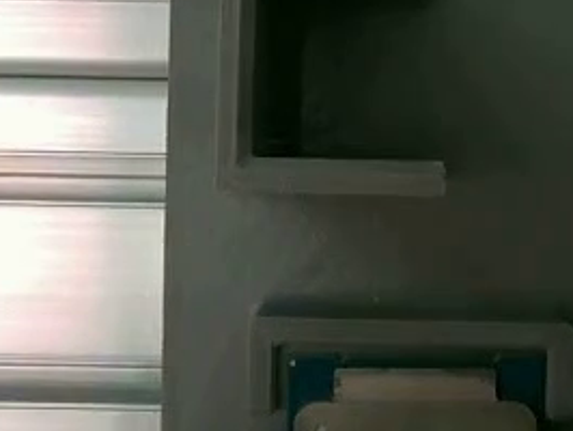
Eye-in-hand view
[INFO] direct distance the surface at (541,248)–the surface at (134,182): 7.9 cm
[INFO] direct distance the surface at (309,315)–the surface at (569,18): 7.3 cm
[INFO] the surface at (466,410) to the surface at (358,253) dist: 3.5 cm
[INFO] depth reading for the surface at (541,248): 15.9 cm
